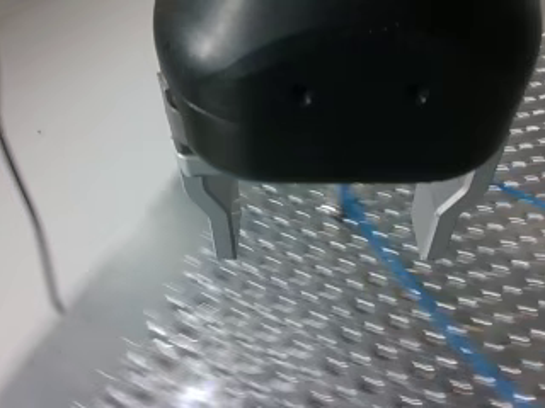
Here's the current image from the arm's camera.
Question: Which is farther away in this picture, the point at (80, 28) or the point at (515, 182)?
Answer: the point at (80, 28)

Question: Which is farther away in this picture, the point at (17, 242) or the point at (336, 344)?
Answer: the point at (17, 242)

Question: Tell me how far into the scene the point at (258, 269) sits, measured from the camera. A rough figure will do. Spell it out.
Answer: twelve inches

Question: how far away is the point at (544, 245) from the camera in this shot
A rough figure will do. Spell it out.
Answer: twelve inches

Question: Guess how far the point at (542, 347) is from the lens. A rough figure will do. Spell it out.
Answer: eleven inches

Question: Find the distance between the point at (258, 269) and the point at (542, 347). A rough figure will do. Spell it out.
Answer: six inches

